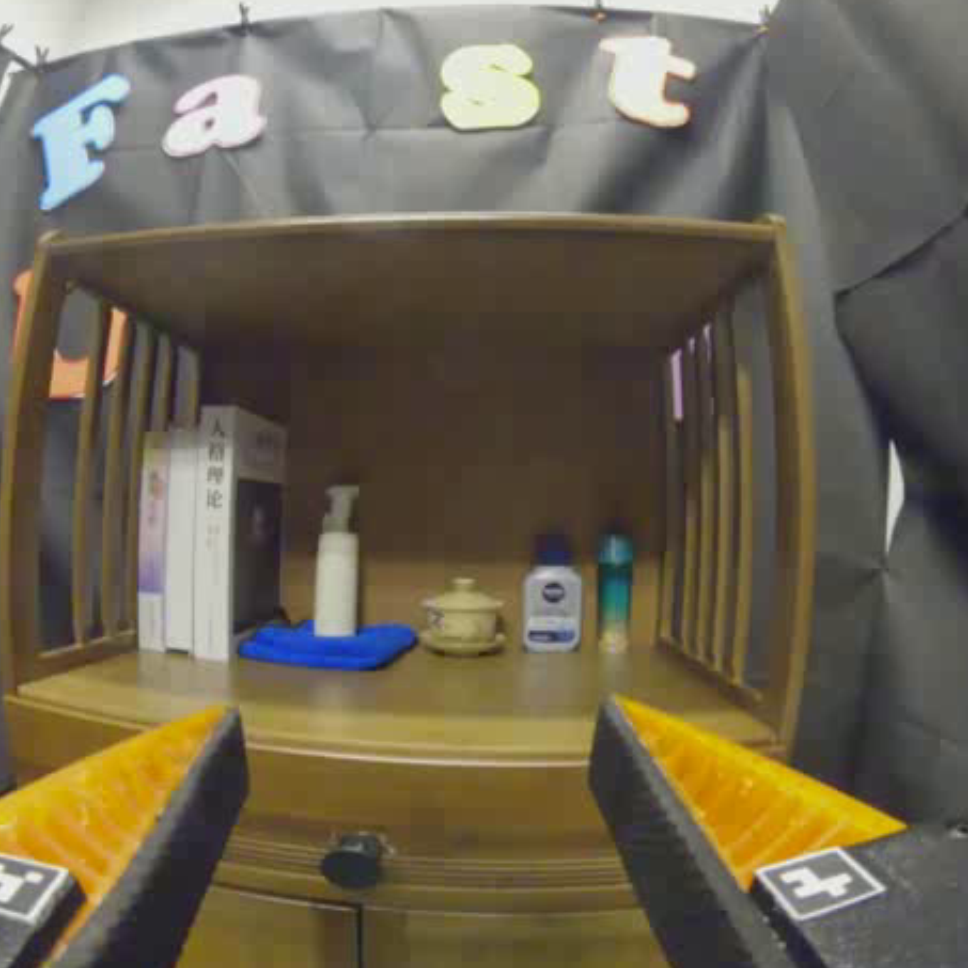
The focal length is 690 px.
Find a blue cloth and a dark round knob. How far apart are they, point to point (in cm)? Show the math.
Blue cloth: pixel (283, 642), depth ≈ 60.7 cm
Dark round knob: pixel (357, 851), depth ≈ 33.1 cm
Gap in the image plane ≈ 11.2 cm
Depth gap = 60.7 − 33.1 = 27.6 cm
Distance = √(gap in the image plane² + depth gap²) = √(11.2² + 27.6²) = 29.8 cm
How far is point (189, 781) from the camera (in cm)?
10.8
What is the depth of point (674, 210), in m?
1.107
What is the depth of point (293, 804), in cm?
36.7
